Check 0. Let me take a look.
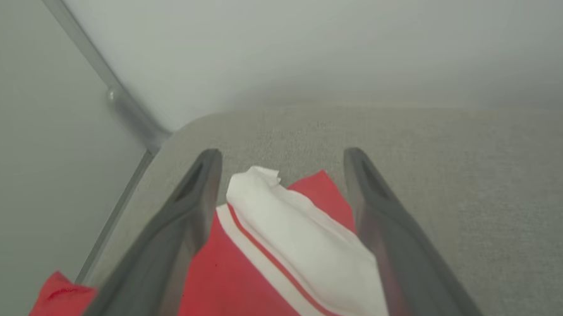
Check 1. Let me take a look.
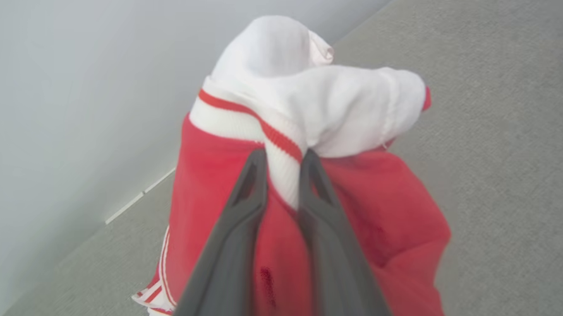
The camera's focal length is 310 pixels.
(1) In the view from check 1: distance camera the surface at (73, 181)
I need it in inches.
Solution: The surface at (73, 181) appears at a camera distance of 19.6 inches.
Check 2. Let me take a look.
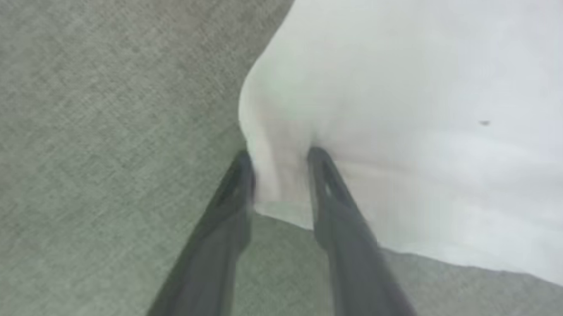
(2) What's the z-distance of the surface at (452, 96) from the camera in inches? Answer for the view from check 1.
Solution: The picture puts the surface at (452, 96) at a depth of 12.1 inches.
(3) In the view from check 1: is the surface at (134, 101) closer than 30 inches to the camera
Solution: yes
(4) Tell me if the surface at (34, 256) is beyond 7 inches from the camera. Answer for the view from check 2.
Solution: no
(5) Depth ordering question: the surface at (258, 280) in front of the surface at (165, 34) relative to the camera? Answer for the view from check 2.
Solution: no
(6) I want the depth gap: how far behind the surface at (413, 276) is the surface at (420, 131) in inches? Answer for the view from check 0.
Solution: The front-to-back separation from the surface at (413, 276) back to the surface at (420, 131) is 9.8 inches.
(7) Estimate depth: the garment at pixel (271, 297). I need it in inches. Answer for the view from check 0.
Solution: The z-distance from the camera to the garment at pixel (271, 297) is 7.2 inches.
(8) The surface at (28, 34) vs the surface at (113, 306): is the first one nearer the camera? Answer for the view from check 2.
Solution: yes
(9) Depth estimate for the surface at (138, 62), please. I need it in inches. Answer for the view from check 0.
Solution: Looking through the camera, the surface at (138, 62) is about 23.0 inches away.
